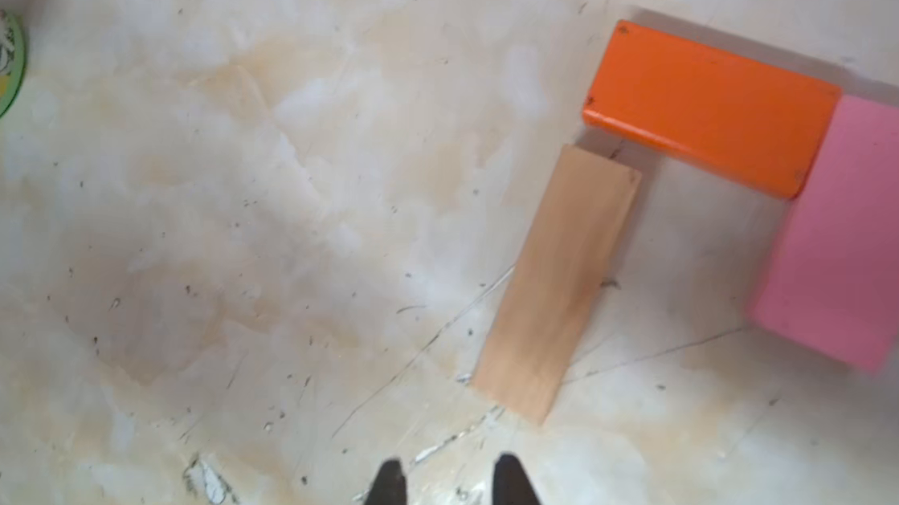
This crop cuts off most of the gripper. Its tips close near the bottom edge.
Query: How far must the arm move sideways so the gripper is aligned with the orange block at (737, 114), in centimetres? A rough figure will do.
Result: 8 cm to the right.
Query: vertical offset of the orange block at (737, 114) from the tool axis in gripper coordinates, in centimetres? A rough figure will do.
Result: 4 cm up.
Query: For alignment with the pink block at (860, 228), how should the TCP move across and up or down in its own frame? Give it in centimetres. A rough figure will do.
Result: 10 cm to the right; 2 cm up.
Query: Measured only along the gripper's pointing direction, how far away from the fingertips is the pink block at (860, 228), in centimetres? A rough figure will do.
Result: 5 cm.
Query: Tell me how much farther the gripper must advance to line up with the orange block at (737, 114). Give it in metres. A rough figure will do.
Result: 0.08 m.
